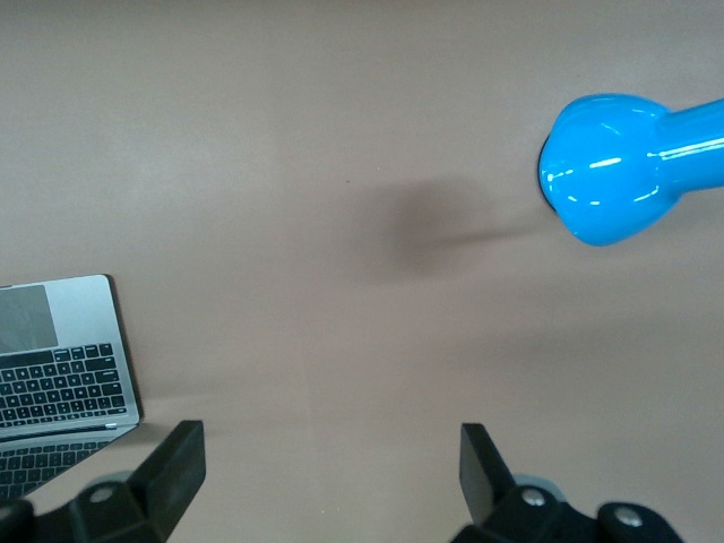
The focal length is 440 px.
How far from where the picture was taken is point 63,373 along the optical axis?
0.59 metres

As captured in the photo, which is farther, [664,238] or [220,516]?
[220,516]

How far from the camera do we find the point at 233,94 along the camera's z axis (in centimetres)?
53.8

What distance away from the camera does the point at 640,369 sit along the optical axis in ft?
1.93

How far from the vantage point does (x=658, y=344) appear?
0.58 metres

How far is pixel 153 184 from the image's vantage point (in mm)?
555

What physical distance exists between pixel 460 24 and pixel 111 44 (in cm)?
42.6

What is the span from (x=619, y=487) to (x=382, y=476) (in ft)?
1.10

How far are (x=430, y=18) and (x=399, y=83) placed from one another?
0.08m

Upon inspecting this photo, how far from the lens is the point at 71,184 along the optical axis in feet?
1.82

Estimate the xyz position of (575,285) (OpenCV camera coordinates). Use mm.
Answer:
(276, 16, 572)

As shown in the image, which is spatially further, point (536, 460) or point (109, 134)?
point (536, 460)

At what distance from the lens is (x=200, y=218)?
56.2 cm

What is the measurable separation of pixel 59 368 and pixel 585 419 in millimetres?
721

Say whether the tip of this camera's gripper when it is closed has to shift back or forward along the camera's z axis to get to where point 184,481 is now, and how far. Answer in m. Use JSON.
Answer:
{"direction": "back", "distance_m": 0.030}

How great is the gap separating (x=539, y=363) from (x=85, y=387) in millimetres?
616

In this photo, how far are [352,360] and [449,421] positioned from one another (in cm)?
16.0

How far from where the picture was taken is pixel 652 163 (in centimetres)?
30.2

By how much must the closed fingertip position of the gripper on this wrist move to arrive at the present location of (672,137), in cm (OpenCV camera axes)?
(21.7, -15.1, 12.7)

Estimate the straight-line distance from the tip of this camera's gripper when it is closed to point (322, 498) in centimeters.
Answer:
52.9

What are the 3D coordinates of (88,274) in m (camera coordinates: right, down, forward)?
(-0.364, 0.001, 0.573)

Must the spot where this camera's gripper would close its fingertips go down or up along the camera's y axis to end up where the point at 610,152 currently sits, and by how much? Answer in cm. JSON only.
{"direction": "up", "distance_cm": 14.8}

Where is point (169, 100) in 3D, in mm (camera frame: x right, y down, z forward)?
(-243, -215, 540)

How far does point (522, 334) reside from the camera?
583mm

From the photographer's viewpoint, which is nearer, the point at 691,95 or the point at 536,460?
the point at 691,95
